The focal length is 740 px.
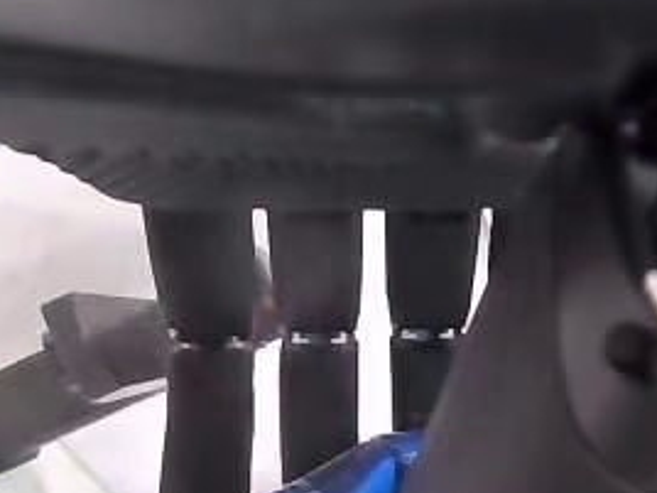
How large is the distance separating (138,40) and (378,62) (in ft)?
0.051

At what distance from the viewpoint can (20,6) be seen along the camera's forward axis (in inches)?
2.09

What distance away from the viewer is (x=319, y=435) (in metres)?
0.141

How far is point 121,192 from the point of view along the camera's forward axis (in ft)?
0.295

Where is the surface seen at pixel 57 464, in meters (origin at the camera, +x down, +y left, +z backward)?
(0.142, 0.175, -0.484)

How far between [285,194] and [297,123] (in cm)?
3.1

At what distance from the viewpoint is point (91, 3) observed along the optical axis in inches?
2.04

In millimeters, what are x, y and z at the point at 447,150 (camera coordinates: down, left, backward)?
(-7, -9, -60)

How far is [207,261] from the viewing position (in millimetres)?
135

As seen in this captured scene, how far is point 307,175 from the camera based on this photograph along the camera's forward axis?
3.19 inches

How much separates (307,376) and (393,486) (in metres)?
0.039

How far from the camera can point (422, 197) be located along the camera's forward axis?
83mm

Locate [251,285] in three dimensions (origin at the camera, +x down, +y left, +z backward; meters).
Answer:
(0.008, 0.014, -0.142)

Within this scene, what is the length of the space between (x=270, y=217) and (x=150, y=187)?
0.049 metres

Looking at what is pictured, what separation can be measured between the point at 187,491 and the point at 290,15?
0.103 m

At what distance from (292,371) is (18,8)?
0.098 metres

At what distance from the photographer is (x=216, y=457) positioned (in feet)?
0.438

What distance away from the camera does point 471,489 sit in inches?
2.55
